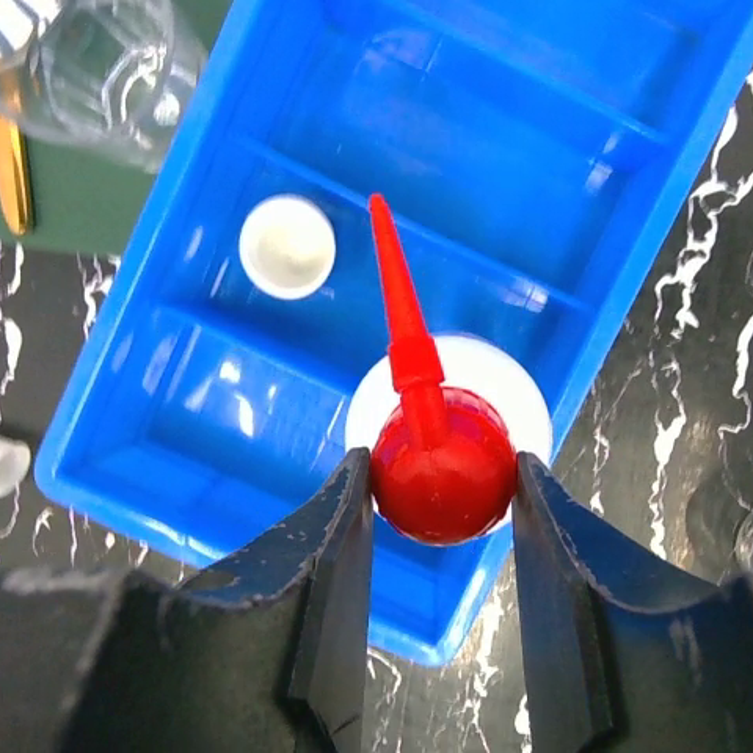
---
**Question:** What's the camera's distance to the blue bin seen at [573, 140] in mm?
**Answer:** I'd say 317 mm.

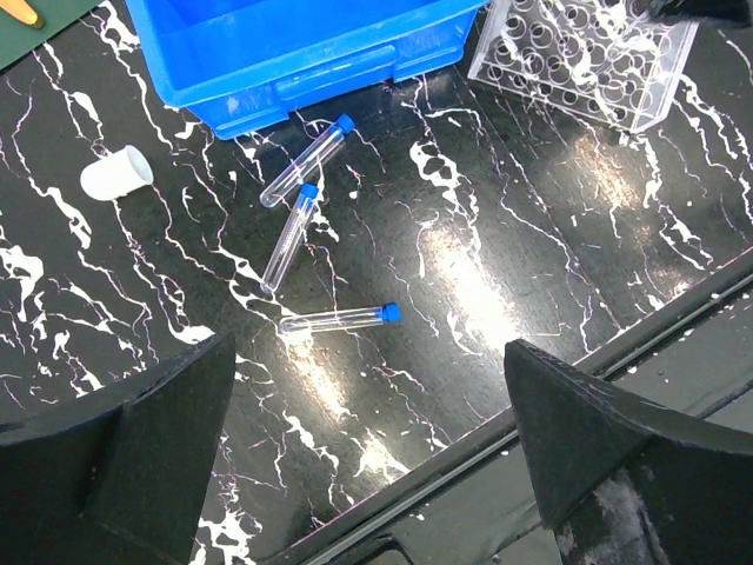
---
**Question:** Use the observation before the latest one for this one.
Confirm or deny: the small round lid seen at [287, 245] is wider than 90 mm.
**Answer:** No.

